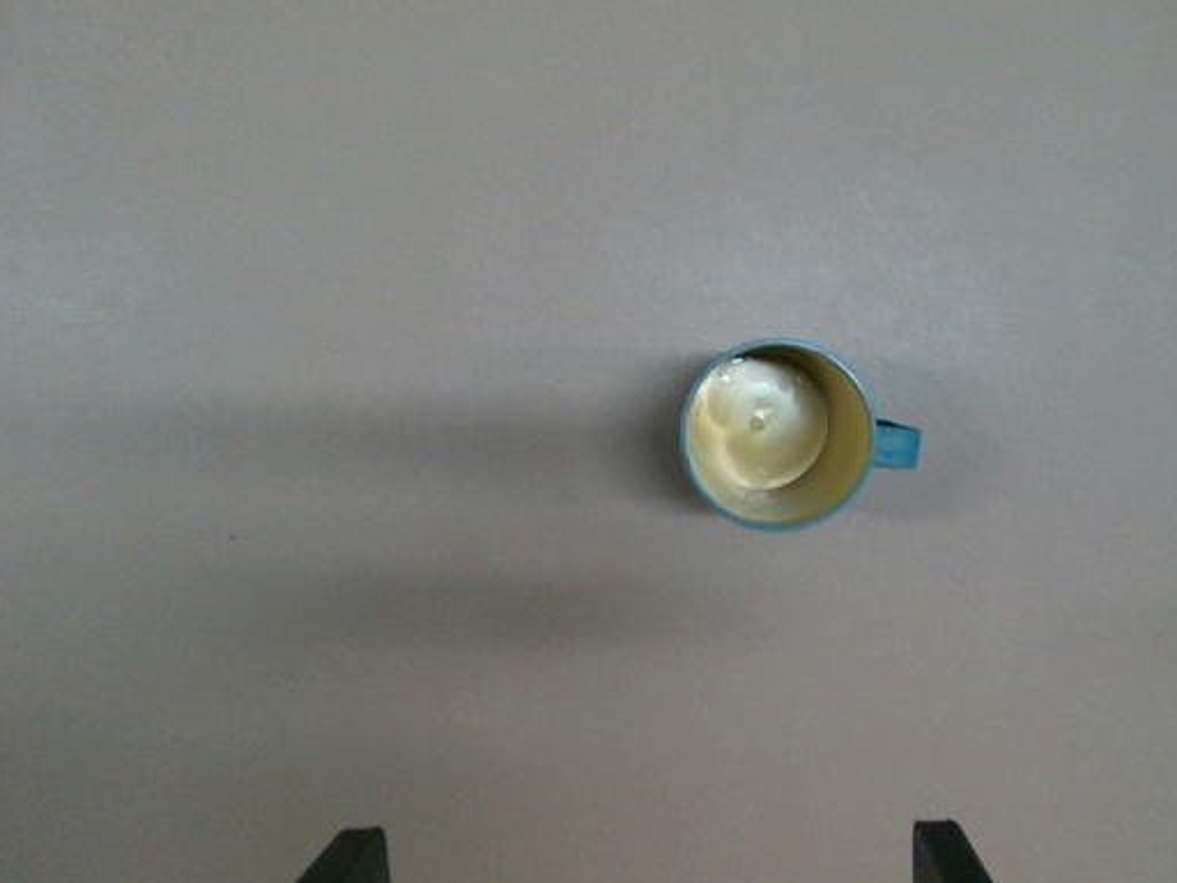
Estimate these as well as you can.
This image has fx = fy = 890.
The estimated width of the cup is 0.10m.
